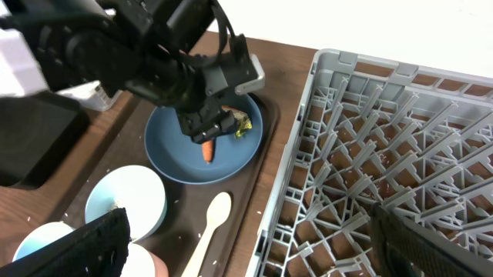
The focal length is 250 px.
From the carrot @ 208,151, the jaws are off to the right as seen in the photo.
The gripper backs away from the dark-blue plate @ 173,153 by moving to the right.
